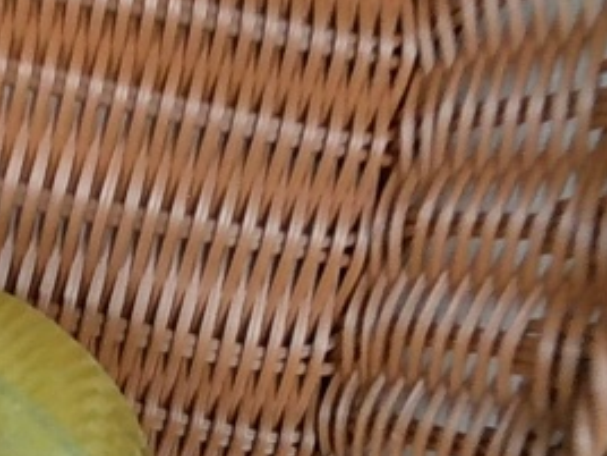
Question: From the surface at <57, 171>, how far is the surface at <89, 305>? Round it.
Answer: Somewhere around 1 inch.

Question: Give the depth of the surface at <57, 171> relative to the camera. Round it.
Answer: The surface at <57, 171> sits about 7 inches away.

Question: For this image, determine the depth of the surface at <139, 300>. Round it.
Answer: Somewhere near 7 inches.

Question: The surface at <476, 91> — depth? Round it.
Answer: 7 inches from the camera.

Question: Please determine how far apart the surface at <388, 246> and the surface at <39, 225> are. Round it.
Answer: Estimated: 3 inches.

